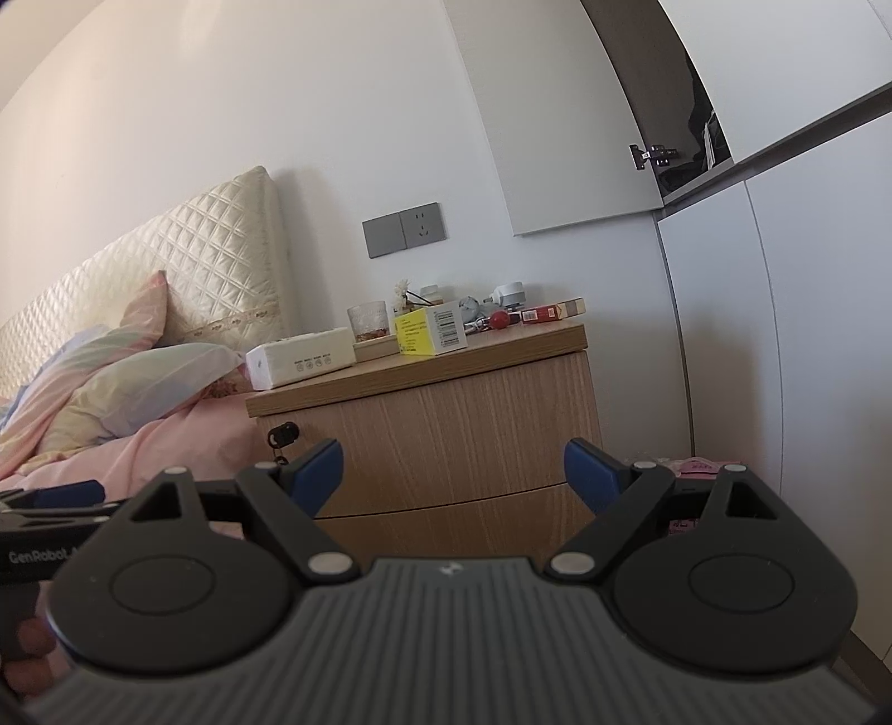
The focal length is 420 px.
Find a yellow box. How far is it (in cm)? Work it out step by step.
Pixel: (430, 333)
Opposite edges: (425, 307), (435, 355)
Span in pixels = √((435 - 425)² + (355 - 307)²) = 49 px
Actual span ≈ 5.3 cm
Depth = focal length · actual span / span in pixels = 420 · 5.3 / 49 = 45.4 cm
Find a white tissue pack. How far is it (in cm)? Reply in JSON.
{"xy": [301, 365], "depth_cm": 53.1}
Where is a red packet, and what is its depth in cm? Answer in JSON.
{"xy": [549, 312], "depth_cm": 55.5}
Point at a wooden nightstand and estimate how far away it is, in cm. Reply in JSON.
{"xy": [446, 423], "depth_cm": 44.7}
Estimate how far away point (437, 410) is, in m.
0.447
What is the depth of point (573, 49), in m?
0.777
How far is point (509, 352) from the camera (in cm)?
42.4
